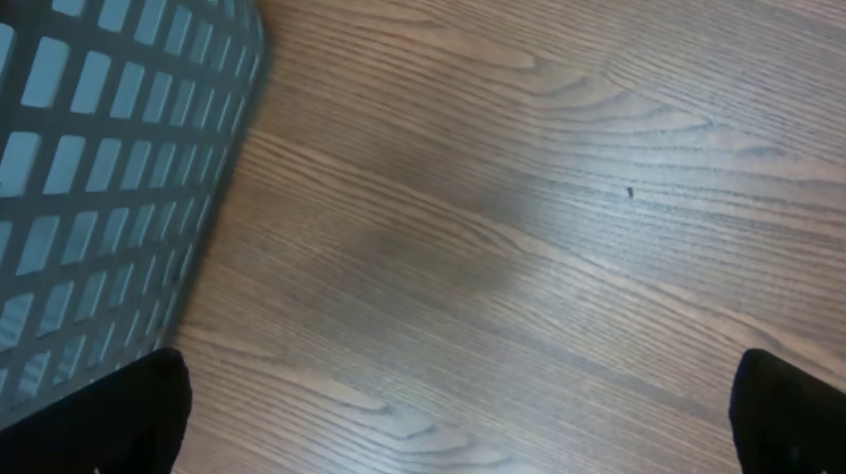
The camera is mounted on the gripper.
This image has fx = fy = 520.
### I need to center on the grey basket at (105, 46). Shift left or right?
left

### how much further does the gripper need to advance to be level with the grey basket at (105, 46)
about 15.3 cm

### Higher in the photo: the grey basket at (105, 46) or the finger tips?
the grey basket at (105, 46)

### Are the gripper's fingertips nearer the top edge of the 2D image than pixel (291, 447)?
yes

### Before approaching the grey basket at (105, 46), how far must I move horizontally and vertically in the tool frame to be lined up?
14.8 cm to the left, 3.4 cm up

